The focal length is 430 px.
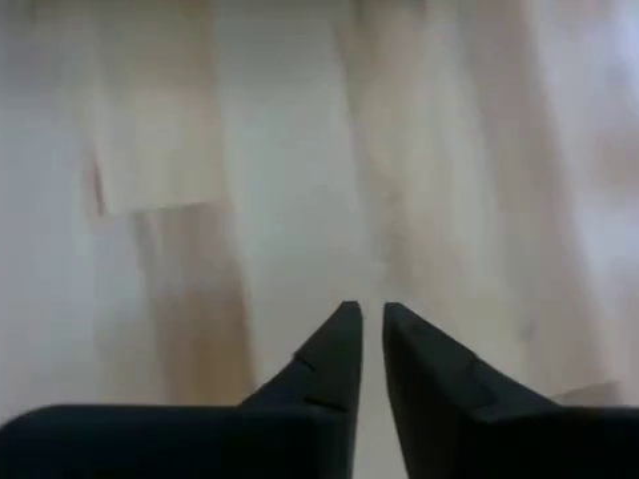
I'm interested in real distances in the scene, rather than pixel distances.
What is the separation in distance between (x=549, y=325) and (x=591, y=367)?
24 mm

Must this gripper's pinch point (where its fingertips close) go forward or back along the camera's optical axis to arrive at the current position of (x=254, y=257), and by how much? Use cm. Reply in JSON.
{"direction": "forward", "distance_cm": 2.6}

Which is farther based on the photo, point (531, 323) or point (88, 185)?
point (531, 323)

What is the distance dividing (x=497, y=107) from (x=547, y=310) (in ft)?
0.260

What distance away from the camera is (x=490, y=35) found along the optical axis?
6.63 inches

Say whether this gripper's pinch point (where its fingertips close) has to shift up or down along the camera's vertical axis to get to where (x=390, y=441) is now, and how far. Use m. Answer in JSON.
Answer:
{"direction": "down", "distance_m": 0.044}

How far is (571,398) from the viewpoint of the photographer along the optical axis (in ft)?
0.500

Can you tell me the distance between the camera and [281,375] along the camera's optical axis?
0.067m

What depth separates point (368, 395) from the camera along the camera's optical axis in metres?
0.136

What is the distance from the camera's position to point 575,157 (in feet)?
0.553

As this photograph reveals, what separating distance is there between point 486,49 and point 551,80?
0.031 metres

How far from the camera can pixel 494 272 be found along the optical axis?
0.502ft

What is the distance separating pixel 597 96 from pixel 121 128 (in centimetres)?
18.3

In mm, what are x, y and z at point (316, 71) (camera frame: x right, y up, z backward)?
(-1, 58, -150)

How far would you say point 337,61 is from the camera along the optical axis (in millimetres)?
152

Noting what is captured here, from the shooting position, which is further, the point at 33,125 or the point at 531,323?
the point at 531,323

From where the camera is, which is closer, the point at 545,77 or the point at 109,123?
the point at 109,123

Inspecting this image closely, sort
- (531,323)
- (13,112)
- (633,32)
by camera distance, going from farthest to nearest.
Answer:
(633,32) > (531,323) > (13,112)

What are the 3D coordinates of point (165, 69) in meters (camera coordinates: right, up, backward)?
(-0.049, 0.054, -0.138)

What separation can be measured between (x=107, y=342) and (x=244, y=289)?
0.134ft

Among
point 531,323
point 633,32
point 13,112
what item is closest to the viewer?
point 13,112

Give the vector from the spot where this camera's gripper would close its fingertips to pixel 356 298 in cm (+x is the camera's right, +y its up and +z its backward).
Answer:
(-0.1, 0.1, -3.1)

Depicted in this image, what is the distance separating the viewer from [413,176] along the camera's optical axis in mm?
152

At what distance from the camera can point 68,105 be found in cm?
13.0

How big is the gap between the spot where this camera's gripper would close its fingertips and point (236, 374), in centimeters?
4.7

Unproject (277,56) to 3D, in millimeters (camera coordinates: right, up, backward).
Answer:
(-14, 62, -147)

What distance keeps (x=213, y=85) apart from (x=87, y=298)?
0.248 feet
